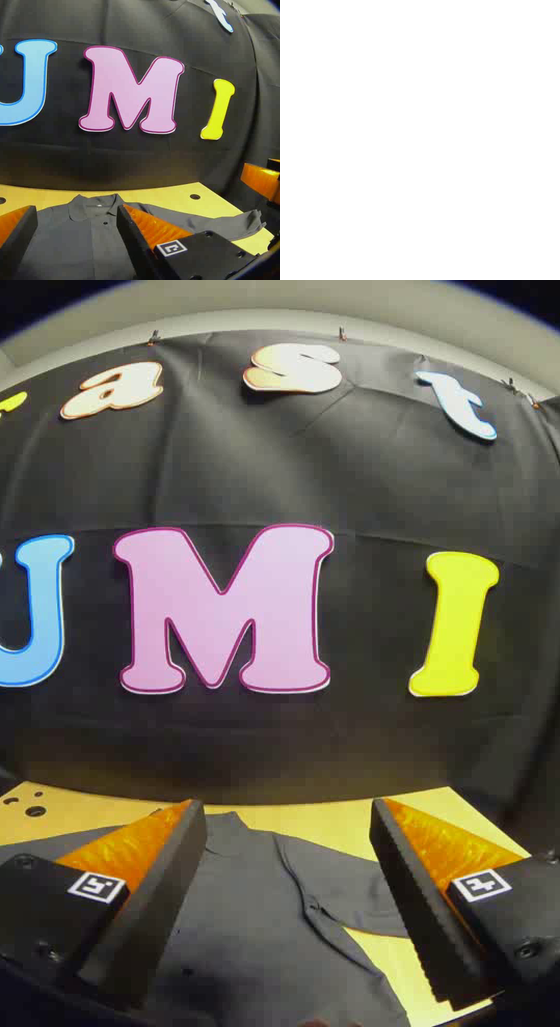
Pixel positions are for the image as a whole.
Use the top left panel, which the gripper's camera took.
Operator: distance camera the dark grey collared shirt at x=78, y=255
Tell me briefly.
Robot: 33.2 centimeters.
Operator: distance camera the yellow table at x=162, y=195
Tell me briefly.
Robot: 71.9 centimeters.
Operator: distance camera the spot at pixel x=134, y=143
Tell me briefly.
Robot: 60.5 centimeters.
Operator: distance camera the spot at pixel x=30, y=89
Tell me briefly.
Robot: 39.1 centimeters.
Operator: distance camera the spot at pixel x=90, y=163
Tell me briefly.
Robot: 58.2 centimeters.
Operator: distance camera the spot at pixel x=12, y=224
Tell me briefly.
Robot: 8.6 centimeters.
Operator: From this vantage point, how far off is the spot at pixel x=149, y=97? Tell me briefly.
Robot: The spot at pixel x=149, y=97 sits about 54.1 centimeters away.
